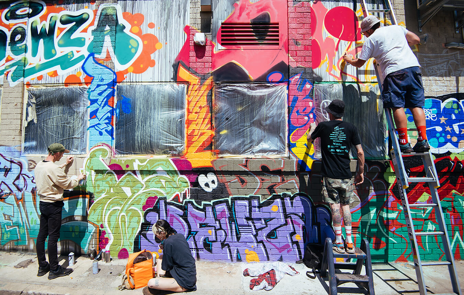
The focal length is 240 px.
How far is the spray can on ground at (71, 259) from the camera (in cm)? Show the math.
Opposite edges: (71, 252), (71, 266)
Physical size ≈ 23.8 cm
Size in the image = 266 - 252 = 14 px
Distance from the camera = focal length × physical size / size in the image = 240 × 23.8 / 14 = 408.0 cm
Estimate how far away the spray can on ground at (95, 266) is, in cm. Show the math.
Opposite edges: (94, 259), (96, 273)
Physical size ≈ 23.1 cm
Size in the image = √((96 - 94)² + (273 - 259)²) = 14 px
Distance from the camera = focal length × physical size / size in the image = 240 × 23.1 / 14 = 396.0 cm
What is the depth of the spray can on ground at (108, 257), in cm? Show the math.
Opposite edges: (107, 250), (108, 262)
Physical size ≈ 21.7 cm
Size in the image = √((108 - 107)² + (262 - 250)²) = 12 px
Distance from the camera = focal length × physical size / size in the image = 240 × 21.7 / 12 = 434.0 cm
